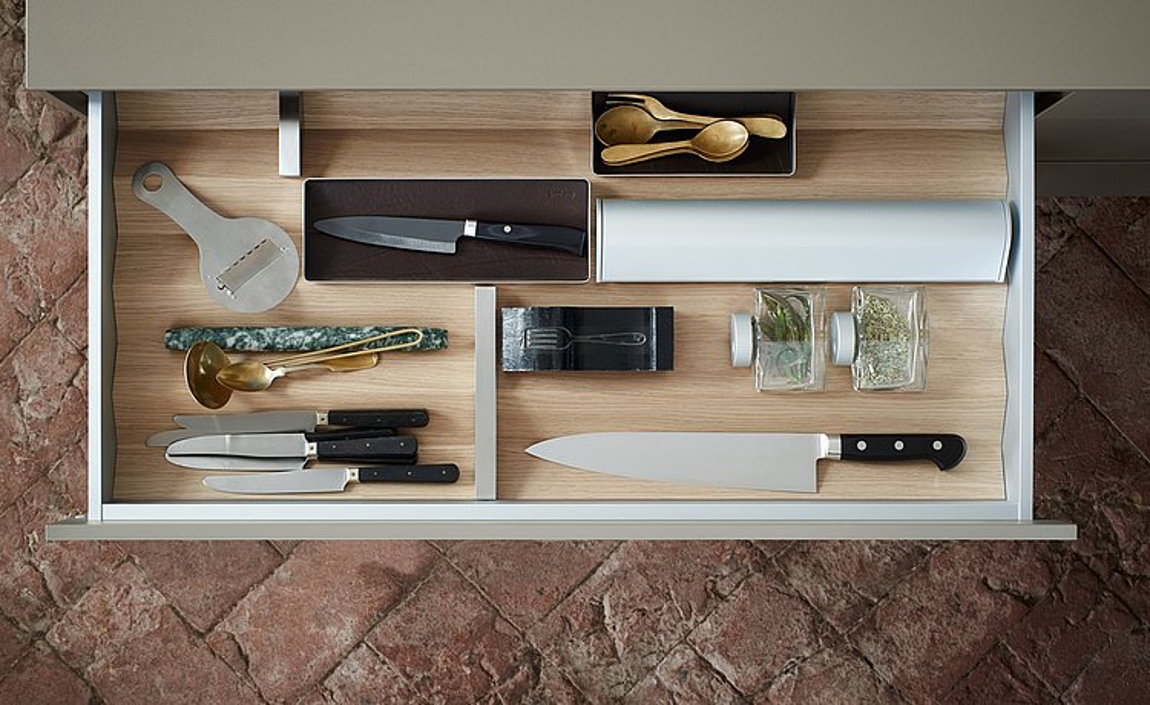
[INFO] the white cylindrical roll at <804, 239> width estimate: 0.06 m
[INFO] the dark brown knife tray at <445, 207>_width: 0.08 m
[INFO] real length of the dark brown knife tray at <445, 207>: 0.23 m
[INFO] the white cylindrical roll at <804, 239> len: 0.33 m
